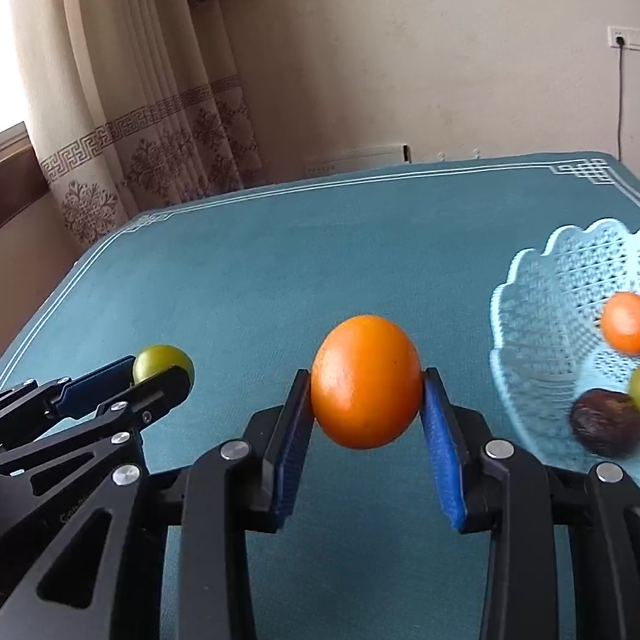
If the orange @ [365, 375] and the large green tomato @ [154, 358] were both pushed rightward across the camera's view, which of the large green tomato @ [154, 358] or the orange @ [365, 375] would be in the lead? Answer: the orange
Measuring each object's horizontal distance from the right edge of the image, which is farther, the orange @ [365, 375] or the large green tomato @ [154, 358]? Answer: the large green tomato
